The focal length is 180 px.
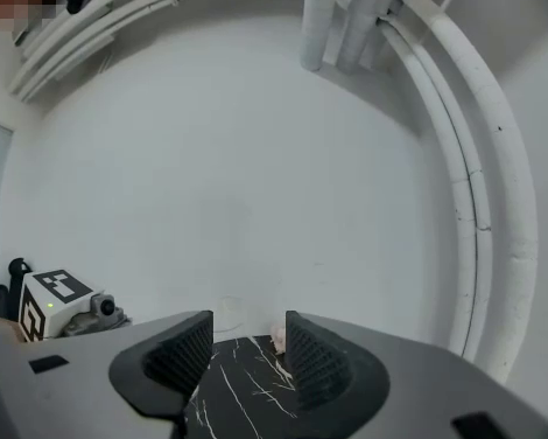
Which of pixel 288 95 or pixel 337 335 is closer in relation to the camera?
pixel 337 335

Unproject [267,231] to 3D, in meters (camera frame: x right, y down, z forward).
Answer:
(-0.026, 0.051, 0.728)

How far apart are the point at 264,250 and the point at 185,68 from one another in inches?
46.99

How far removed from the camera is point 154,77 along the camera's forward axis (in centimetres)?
82.0

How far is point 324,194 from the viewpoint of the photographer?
74.6 centimetres

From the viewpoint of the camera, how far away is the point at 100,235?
716 mm

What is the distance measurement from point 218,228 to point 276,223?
250 millimetres

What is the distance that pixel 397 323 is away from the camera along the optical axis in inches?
27.31

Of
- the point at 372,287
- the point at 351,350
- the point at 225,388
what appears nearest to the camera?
the point at 351,350

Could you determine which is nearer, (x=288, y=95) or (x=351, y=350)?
(x=351, y=350)

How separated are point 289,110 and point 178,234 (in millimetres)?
788

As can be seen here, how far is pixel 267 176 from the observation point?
75.1 centimetres

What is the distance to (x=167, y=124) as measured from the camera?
0.78 m

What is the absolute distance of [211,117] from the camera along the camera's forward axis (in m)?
0.78

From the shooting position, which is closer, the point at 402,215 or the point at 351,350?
the point at 351,350

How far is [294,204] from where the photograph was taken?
740mm

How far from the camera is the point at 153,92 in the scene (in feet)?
2.64

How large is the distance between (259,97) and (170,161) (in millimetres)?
552

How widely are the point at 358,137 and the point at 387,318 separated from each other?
846 mm

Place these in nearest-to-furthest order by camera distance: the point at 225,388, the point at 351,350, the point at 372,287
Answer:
the point at 351,350 < the point at 225,388 < the point at 372,287

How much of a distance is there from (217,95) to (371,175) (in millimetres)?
864

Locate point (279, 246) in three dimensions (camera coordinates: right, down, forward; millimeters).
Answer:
(23, 113, 723)

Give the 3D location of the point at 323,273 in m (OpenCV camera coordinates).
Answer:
(0.209, 0.224, 0.715)
